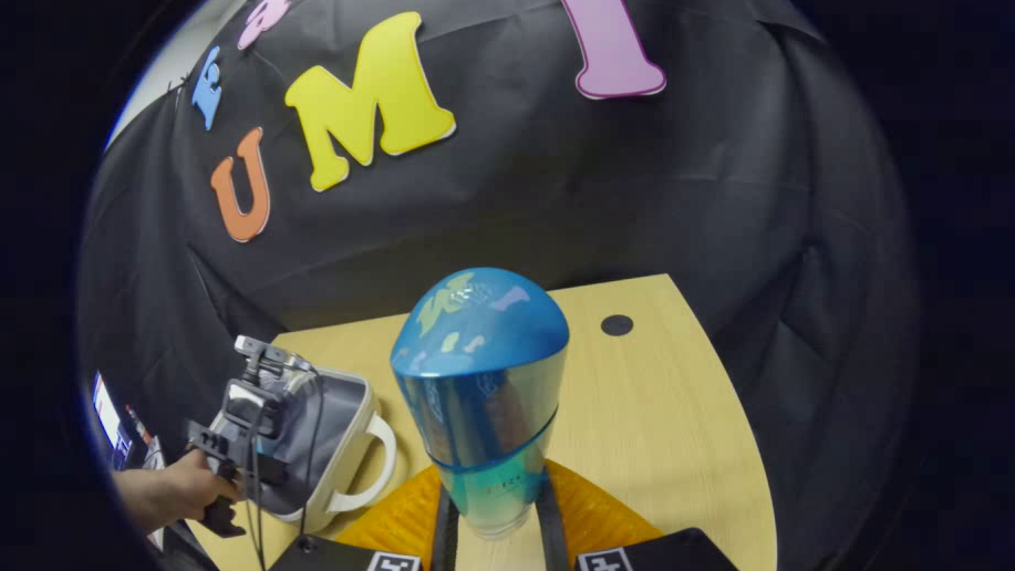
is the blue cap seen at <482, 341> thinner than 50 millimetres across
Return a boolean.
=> true
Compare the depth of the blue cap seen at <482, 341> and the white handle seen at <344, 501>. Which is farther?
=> white handle
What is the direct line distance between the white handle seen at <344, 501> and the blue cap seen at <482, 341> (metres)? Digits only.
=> 0.424
